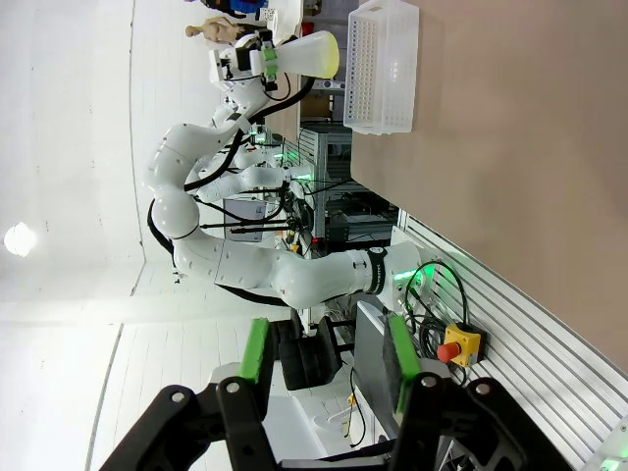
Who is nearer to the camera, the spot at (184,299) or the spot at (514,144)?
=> The spot at (514,144)
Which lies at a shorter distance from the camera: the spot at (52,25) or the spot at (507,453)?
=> The spot at (507,453)
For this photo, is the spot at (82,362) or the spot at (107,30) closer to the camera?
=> The spot at (82,362)
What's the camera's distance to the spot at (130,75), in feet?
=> 12.1 ft
